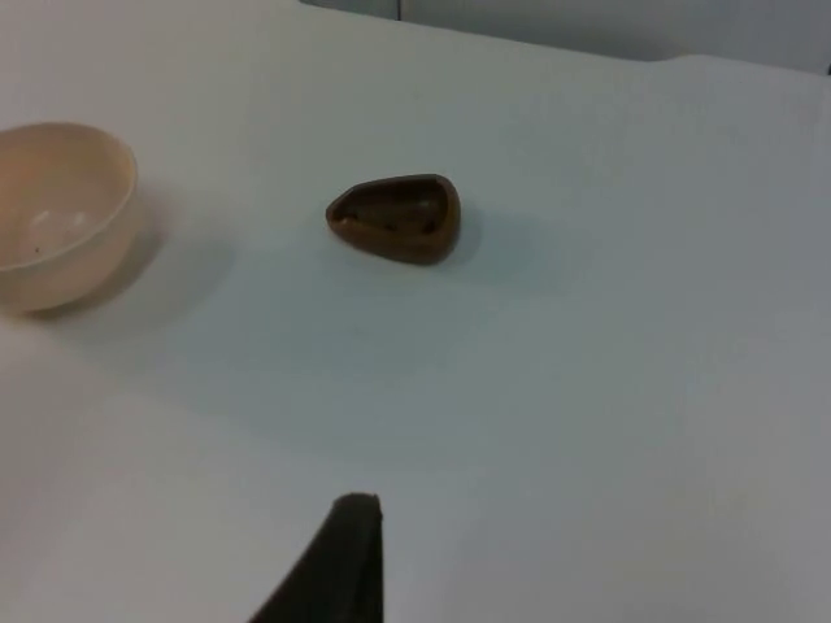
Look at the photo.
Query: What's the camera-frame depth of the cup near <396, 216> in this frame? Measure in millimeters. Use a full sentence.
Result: Along the camera's viewing axis, the cup near <396, 216> is 569 mm out.
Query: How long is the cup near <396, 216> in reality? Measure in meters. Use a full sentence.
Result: Along its longest axis, the cup near <396, 216> measures 0.094 m.
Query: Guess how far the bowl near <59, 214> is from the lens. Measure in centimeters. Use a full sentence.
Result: In camera coordinates, the bowl near <59, 214> has a depth of 57.6 cm.
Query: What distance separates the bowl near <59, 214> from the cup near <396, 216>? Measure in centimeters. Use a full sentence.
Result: A string stretched from the bowl near <59, 214> to the cup near <396, 216> would measure 24.4 cm.
